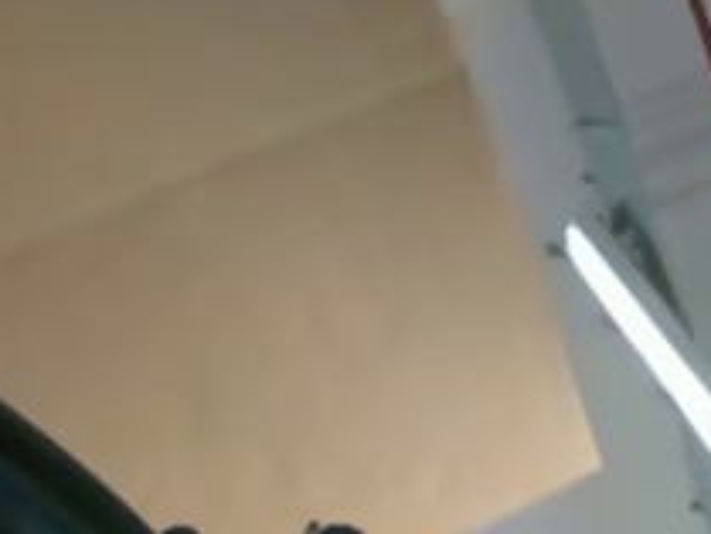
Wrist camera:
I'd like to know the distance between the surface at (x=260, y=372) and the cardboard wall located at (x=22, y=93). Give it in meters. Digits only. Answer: 0.317
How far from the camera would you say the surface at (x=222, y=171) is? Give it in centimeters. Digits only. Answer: 94.6
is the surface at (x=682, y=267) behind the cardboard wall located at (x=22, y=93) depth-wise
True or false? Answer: true
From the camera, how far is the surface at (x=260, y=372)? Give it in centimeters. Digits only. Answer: 98.4
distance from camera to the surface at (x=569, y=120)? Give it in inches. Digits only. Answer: 146.8
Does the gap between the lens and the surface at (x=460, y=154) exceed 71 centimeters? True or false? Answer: true
